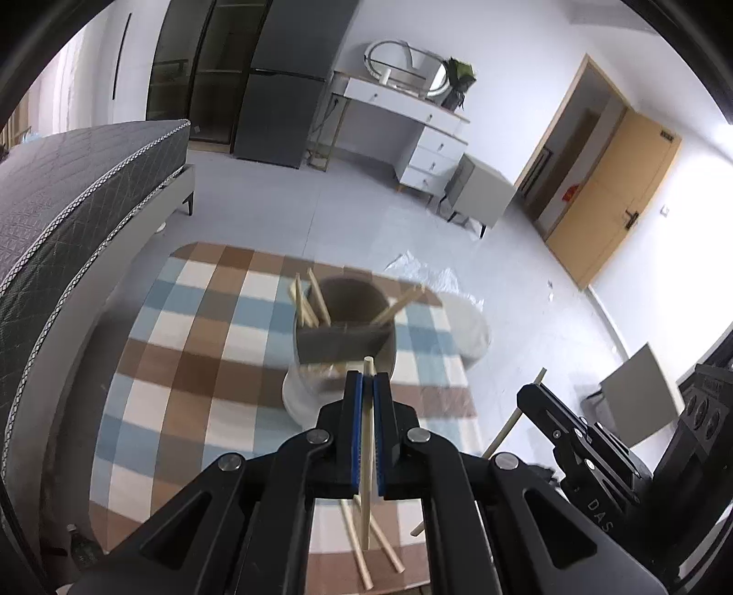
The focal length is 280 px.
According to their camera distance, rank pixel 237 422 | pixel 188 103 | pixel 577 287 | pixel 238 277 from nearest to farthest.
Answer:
pixel 237 422
pixel 238 277
pixel 188 103
pixel 577 287

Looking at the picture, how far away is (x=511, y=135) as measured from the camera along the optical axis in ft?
6.14

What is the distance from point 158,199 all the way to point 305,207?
2.638 ft

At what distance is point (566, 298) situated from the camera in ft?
6.39

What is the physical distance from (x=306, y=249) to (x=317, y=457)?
3.836ft

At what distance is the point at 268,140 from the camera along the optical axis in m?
1.50

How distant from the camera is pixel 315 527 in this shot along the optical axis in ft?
0.86

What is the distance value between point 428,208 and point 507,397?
146.8 centimetres

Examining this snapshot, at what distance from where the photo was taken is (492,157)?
204.5 centimetres

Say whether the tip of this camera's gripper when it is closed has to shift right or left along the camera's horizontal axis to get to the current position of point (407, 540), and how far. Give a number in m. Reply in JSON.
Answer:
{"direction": "right", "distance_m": 0.054}

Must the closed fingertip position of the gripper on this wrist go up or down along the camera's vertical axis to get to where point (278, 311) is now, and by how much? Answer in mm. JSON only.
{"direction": "up", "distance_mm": 37}

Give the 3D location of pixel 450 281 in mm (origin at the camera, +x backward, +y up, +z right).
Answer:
(-1254, 142, 390)

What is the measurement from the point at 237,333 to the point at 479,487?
41.0cm

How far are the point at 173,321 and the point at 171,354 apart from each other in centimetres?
6.1

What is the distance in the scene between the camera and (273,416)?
342mm

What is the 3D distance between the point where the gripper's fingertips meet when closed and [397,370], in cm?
34.0

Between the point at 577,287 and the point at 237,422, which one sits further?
the point at 577,287

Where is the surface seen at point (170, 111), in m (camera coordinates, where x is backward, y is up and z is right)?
(-1.244, 1.421, -1.382)

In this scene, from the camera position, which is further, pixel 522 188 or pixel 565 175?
pixel 522 188

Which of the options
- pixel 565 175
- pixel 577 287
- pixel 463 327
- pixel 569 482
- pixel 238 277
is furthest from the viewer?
pixel 565 175

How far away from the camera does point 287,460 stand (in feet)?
0.21

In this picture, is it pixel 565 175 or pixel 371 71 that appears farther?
pixel 565 175

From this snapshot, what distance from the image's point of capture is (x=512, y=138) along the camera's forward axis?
1896mm

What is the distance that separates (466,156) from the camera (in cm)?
174.4

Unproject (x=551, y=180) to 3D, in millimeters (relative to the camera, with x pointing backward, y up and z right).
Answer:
(-3233, 1978, 2791)

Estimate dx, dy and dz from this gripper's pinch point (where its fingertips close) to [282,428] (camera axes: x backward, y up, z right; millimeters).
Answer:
(-205, -117, -107)

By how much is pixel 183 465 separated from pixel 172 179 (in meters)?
0.99
